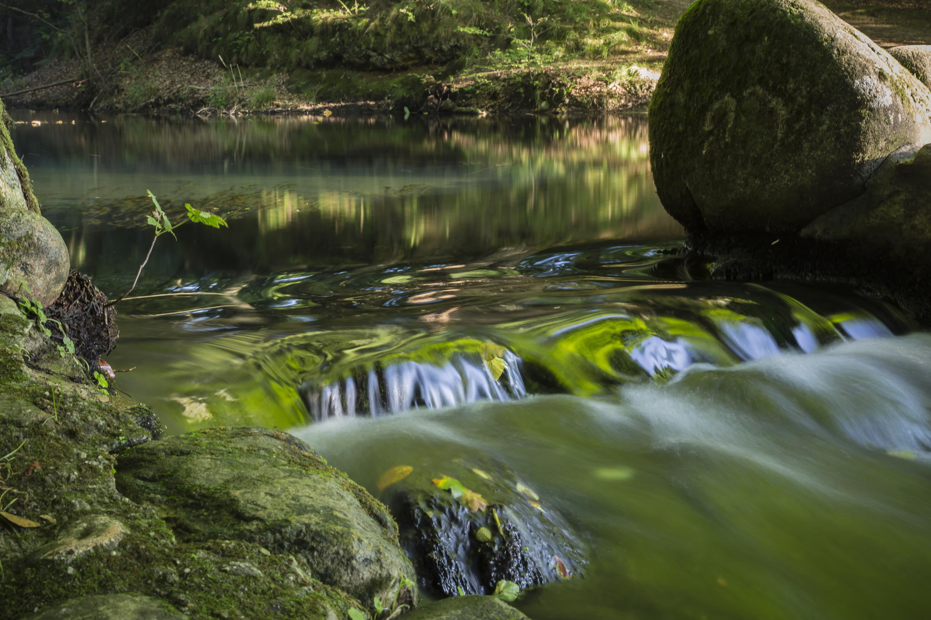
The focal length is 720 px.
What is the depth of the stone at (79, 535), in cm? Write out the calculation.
Opposite edges: (29, 557), (129, 530)
Real span ≈ 22.8 cm
Apparent span = √((129 − 29)² + (557 − 530)²) = 104 px
Distance = focal length × real span / apparent span = 720 × 22.8 / 104 = 157.8 cm
